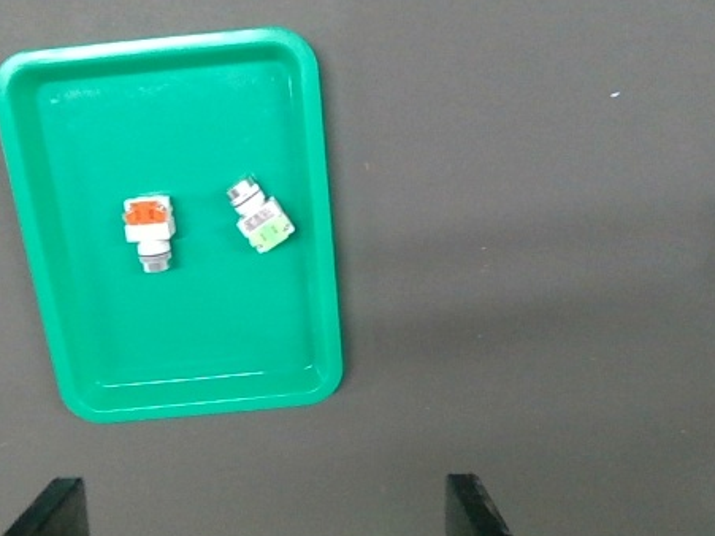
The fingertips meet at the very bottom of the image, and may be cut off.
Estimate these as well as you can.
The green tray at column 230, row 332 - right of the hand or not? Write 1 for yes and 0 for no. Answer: 0
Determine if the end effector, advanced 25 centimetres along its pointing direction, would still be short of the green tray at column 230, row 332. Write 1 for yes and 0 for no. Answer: 1
